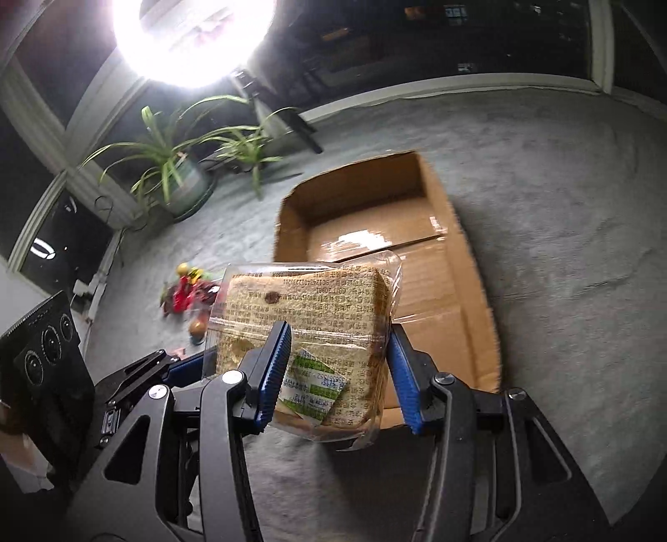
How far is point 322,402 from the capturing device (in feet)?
0.357

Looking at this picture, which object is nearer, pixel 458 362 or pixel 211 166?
pixel 458 362

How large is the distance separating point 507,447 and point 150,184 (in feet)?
2.143

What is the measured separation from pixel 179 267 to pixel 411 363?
17.23 inches

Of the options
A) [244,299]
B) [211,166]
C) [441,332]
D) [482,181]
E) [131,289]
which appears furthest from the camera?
[211,166]

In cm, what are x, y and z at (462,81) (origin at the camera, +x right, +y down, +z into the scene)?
(27.5, -39.1, 39.8)

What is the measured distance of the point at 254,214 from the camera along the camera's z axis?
41.2cm

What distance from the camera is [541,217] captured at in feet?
0.731

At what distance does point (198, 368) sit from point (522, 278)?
0.955 feet

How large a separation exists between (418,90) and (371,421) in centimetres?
57.1

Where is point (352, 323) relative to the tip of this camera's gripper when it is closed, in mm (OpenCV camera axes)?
(7, -10, -15)

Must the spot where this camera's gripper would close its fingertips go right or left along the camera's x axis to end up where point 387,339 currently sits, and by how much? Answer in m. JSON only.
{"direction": "right", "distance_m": 0.023}

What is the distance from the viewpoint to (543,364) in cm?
15.9

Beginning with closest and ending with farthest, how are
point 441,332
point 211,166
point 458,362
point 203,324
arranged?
point 458,362
point 441,332
point 203,324
point 211,166

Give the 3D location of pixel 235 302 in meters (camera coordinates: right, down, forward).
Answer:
(-0.062, 0.024, 0.150)

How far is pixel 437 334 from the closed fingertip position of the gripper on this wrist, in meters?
0.125

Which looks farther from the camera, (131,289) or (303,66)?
(131,289)

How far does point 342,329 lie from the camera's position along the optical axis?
0.116m

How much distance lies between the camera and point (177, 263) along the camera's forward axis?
442mm

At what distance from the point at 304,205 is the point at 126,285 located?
0.565 m

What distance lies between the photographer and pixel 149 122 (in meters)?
0.334

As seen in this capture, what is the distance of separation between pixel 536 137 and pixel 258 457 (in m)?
0.576

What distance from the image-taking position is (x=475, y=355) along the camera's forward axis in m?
0.184

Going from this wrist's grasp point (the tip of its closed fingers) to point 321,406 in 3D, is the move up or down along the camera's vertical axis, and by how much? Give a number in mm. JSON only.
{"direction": "down", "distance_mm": 31}

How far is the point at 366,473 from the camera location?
0.170 metres

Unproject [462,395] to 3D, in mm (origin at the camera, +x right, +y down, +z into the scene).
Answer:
(41, 42, 67)

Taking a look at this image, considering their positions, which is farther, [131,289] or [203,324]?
[131,289]
